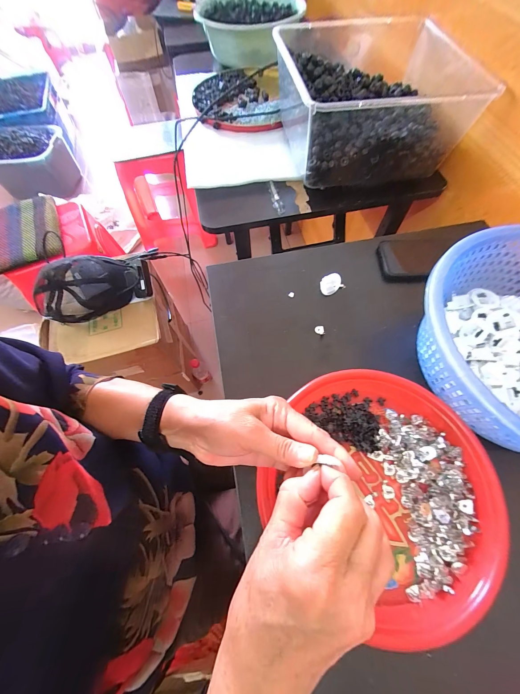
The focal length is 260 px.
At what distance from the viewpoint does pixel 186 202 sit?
1037 mm

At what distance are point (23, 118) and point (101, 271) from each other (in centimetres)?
145.2

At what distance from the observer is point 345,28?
1.608ft

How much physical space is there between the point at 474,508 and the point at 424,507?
5.4 cm

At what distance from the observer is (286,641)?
12.9cm

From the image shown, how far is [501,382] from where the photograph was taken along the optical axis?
29.0cm

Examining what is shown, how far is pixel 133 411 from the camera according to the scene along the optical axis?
10.52 inches

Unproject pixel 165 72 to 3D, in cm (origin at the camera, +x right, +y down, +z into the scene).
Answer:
(-43.2, -125.9, 119.0)

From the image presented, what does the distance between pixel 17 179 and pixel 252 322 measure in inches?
73.49

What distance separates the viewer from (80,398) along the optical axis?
286 mm

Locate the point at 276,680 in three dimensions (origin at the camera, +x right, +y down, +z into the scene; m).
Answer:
(0.009, 0.171, 0.133)

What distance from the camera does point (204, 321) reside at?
1246mm

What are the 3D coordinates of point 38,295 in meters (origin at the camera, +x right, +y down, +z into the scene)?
(-0.534, -0.123, 0.625)

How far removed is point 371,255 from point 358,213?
0.49 m

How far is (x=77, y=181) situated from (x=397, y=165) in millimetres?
1778

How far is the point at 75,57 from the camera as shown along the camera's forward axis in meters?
1.64

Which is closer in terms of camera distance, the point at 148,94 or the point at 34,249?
the point at 34,249

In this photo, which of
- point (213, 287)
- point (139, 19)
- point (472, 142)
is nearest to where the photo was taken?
point (213, 287)

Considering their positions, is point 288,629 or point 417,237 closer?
point 288,629

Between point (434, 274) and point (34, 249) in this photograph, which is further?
point (34, 249)

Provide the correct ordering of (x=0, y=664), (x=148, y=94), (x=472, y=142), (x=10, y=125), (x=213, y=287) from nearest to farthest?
(x=0, y=664)
(x=213, y=287)
(x=472, y=142)
(x=148, y=94)
(x=10, y=125)

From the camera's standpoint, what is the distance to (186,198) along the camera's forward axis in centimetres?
101.9

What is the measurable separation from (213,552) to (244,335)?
1.039 ft
